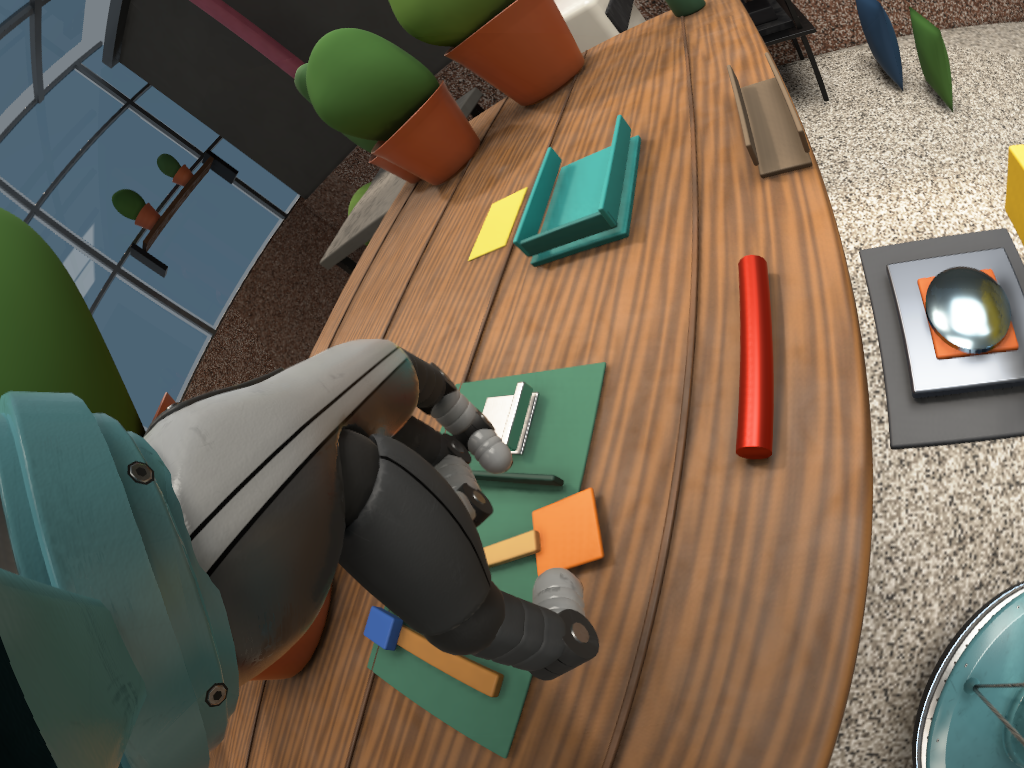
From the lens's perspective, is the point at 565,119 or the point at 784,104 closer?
the point at 784,104

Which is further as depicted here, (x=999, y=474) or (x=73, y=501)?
(x=999, y=474)

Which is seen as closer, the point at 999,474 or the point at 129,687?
the point at 129,687

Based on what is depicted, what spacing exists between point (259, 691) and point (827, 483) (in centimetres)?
69.2

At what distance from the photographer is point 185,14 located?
1.860m

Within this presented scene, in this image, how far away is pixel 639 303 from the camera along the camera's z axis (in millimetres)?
352

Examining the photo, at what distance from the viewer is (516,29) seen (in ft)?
2.030

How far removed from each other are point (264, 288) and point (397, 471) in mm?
4056

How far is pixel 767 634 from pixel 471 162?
0.905 metres

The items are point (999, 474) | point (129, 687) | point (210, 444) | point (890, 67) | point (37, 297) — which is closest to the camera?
point (129, 687)

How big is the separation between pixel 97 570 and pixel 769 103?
21.17 inches

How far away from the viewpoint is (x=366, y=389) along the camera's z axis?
0.327 feet

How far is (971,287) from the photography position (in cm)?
14.6

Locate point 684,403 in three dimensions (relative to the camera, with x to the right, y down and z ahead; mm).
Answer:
(112, 13, 277)

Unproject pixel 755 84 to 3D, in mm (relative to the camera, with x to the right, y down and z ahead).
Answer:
(274, -337, 372)

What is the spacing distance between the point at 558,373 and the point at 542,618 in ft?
0.898

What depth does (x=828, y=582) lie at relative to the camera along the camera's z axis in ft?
0.559

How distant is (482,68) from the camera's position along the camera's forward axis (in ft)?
2.319

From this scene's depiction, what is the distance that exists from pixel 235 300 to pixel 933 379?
4046 millimetres

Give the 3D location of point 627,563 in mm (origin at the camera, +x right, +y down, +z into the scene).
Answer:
(71, 110, 254)

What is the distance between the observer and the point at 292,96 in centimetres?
262.3

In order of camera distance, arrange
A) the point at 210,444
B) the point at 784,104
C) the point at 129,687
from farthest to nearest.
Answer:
the point at 784,104, the point at 210,444, the point at 129,687

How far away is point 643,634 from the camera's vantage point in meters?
0.218
